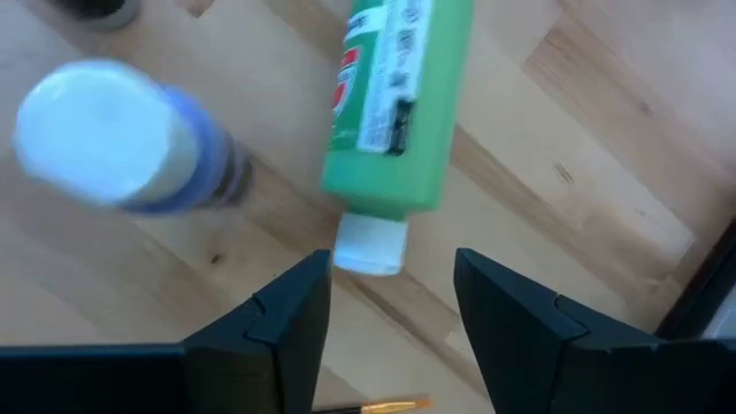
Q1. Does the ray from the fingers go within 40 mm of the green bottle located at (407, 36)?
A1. No

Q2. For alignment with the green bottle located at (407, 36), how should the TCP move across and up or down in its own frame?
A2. Right by 4 mm / up by 65 mm

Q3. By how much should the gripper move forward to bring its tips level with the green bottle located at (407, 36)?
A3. Approximately 48 mm

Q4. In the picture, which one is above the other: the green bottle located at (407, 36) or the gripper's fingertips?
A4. The green bottle located at (407, 36)

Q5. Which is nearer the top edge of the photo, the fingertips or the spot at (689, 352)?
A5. The fingertips

